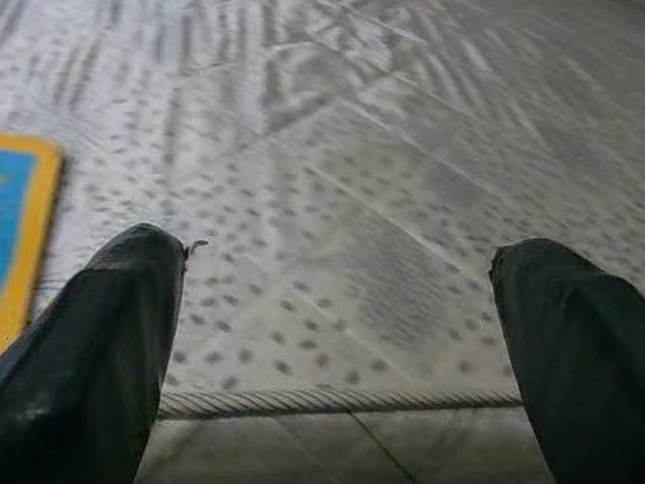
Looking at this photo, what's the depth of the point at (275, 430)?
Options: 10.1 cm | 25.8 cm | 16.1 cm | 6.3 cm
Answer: 25.8 cm
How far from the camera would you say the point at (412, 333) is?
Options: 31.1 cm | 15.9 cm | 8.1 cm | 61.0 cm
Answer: 31.1 cm
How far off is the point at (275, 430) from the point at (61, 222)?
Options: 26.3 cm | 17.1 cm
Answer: 17.1 cm
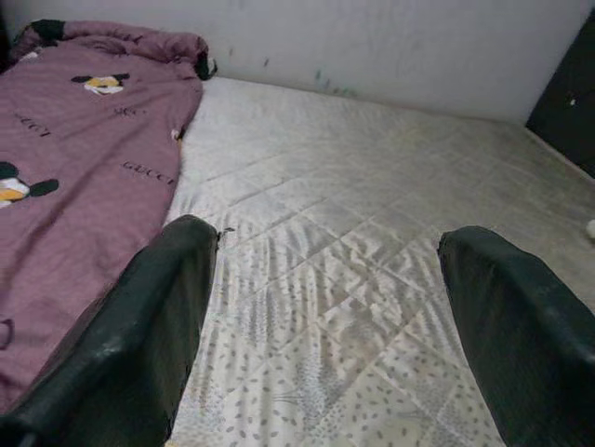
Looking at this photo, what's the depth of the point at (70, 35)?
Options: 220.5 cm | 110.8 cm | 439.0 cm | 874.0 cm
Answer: 110.8 cm
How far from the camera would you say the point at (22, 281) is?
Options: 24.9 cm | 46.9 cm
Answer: 46.9 cm
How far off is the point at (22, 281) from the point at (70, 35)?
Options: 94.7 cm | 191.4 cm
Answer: 94.7 cm
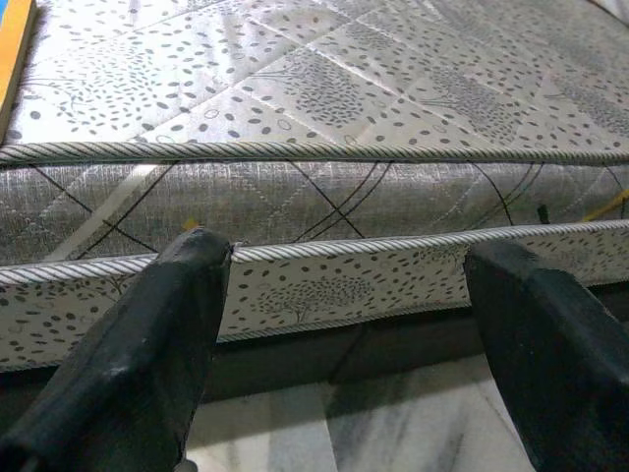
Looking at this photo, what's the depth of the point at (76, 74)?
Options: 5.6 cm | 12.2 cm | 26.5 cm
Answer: 26.5 cm
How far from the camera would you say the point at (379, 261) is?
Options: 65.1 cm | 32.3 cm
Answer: 32.3 cm
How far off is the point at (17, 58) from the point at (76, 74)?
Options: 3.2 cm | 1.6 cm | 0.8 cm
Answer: 3.2 cm
